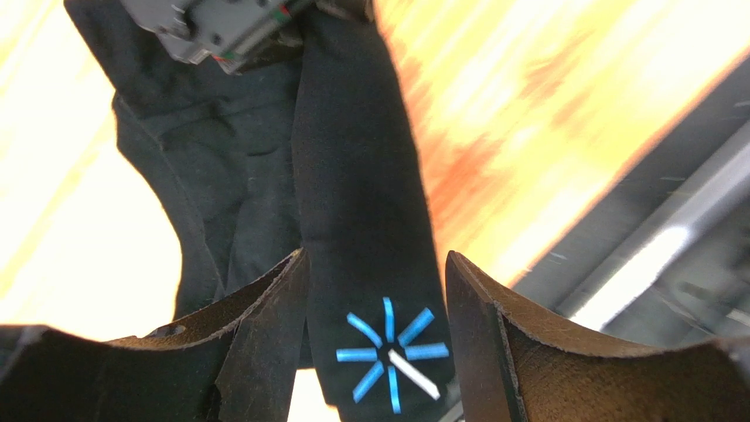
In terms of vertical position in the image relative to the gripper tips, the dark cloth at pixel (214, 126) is further up.
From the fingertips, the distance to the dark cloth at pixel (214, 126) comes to 16 centimetres.
